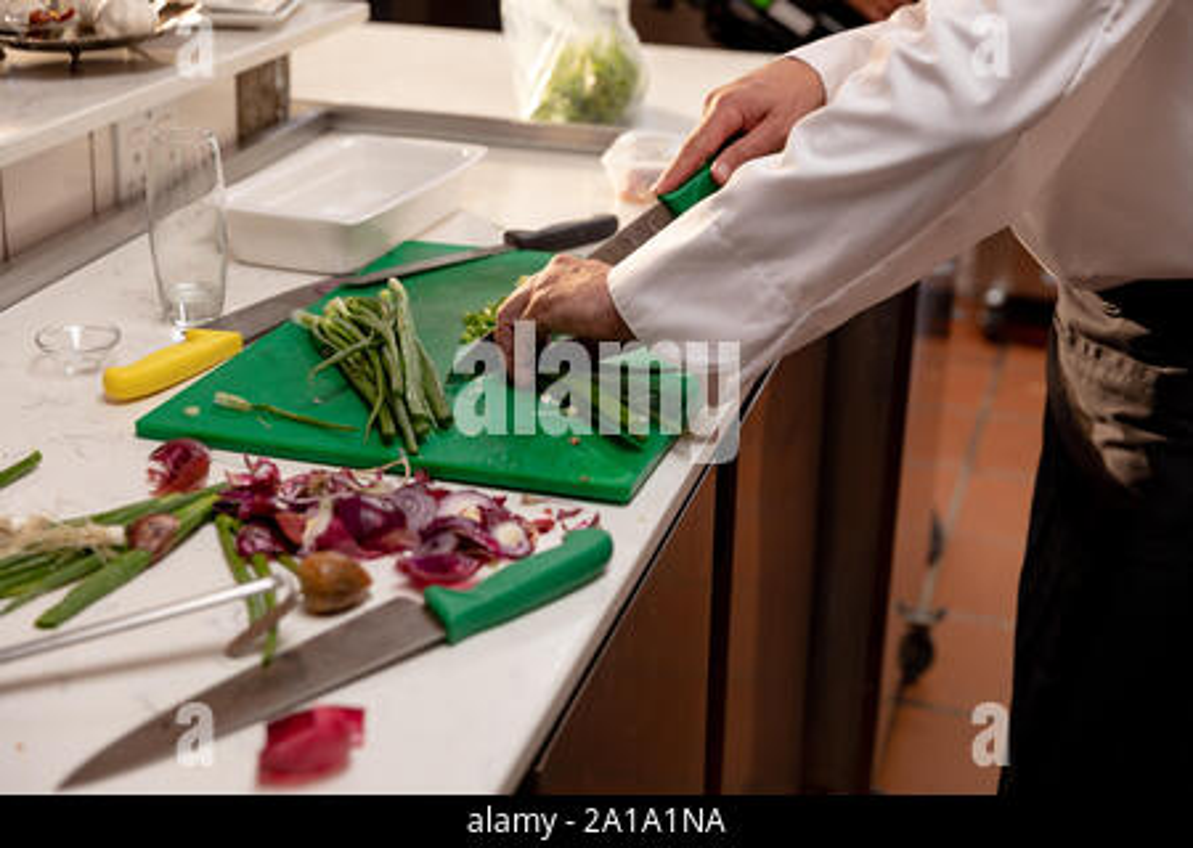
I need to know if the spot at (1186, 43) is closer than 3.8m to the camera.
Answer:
yes
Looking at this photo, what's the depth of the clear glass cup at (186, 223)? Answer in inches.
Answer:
around 73.5in
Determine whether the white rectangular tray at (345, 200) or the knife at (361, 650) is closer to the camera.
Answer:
the knife
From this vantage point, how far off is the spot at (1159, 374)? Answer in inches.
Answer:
around 65.6in
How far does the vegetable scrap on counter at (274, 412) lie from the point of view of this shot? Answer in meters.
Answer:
around 1.691m
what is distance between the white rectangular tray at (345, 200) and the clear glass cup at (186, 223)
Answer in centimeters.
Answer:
around 35.2cm
